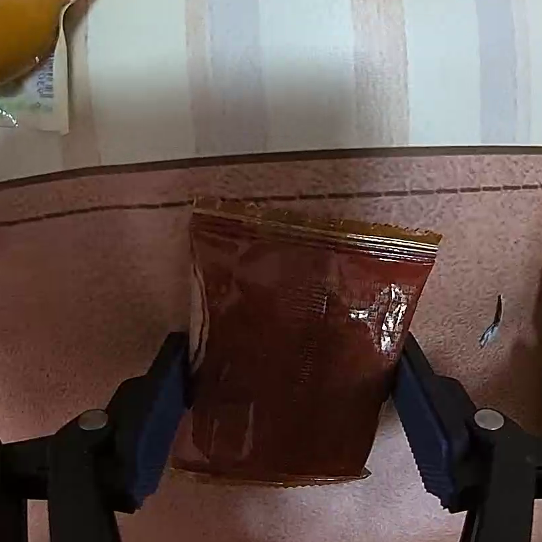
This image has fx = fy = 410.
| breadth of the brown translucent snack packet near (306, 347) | 53 mm |
